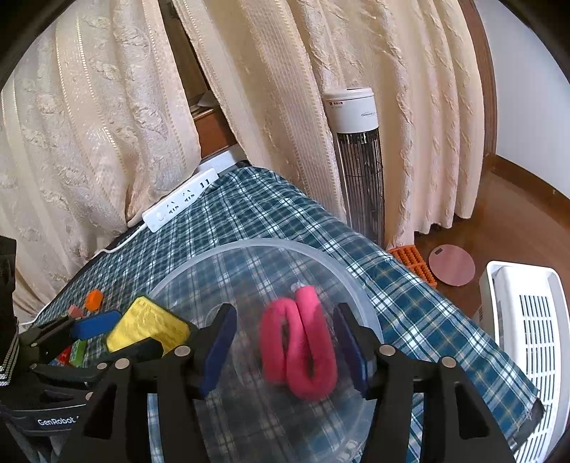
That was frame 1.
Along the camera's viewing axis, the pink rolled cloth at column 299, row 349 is 5.2 inches out.
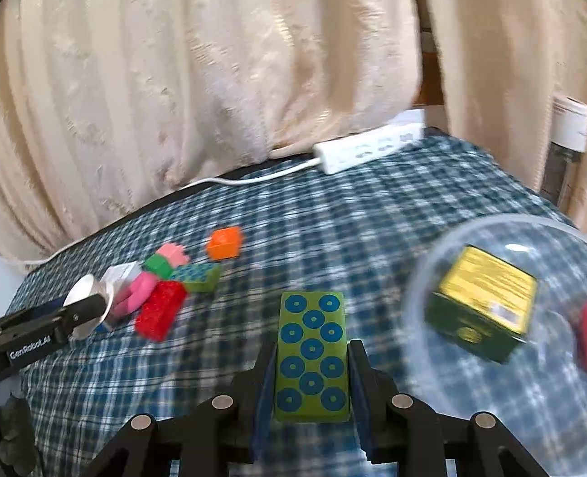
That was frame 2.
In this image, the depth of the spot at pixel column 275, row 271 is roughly 10.5 inches.
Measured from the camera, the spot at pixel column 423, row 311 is 6.2 inches away.
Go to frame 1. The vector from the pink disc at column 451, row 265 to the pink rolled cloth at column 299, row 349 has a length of 43.9 inches.
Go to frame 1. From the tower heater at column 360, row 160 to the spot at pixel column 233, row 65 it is 15.2 inches.
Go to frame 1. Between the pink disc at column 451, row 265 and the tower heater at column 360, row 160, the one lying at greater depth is the pink disc.
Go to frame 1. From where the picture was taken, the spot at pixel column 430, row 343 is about 4.6 inches away.
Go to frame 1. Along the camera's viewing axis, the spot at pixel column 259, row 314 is 7.3 inches out.
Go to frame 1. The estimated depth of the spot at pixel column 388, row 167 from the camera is 26.3 inches.
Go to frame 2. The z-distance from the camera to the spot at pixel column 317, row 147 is 15.7 inches.
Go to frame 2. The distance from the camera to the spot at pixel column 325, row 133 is 15.7 inches.
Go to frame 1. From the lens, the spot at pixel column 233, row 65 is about 13.9 inches away.
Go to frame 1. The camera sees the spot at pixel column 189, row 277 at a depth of 8.6 inches.
